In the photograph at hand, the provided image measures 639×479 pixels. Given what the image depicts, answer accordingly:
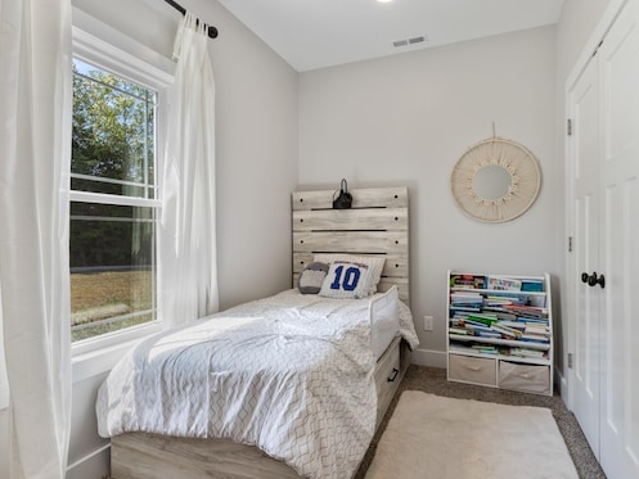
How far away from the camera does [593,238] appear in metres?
1.87

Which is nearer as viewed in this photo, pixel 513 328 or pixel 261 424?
pixel 261 424

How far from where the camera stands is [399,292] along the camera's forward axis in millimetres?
3044

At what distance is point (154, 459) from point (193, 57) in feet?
6.91

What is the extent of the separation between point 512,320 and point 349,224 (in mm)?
1475

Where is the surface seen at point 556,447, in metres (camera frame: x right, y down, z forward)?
(1.22, 1.08, 1.86)

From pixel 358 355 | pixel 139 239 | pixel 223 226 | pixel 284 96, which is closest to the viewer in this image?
pixel 358 355

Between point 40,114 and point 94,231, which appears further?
point 94,231

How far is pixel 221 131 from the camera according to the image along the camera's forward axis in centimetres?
256

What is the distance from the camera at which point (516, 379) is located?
2.58 metres

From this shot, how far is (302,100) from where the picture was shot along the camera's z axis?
359cm

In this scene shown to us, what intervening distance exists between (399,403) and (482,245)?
1443mm

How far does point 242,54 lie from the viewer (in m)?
2.78

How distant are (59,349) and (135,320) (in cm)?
58

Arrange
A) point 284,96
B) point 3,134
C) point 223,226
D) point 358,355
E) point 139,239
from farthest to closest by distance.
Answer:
point 284,96 → point 223,226 → point 139,239 → point 358,355 → point 3,134

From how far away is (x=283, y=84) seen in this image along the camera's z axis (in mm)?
3354

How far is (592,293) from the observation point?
6.16 feet

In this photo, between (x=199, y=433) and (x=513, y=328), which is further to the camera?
(x=513, y=328)

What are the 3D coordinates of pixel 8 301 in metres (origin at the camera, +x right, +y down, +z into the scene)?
(-1.09, 0.22, 1.26)

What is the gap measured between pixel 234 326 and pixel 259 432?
64cm

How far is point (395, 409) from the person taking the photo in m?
2.32

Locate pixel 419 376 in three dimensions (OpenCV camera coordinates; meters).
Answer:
(0.80, 1.10, 2.87)

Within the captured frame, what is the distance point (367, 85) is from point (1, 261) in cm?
299
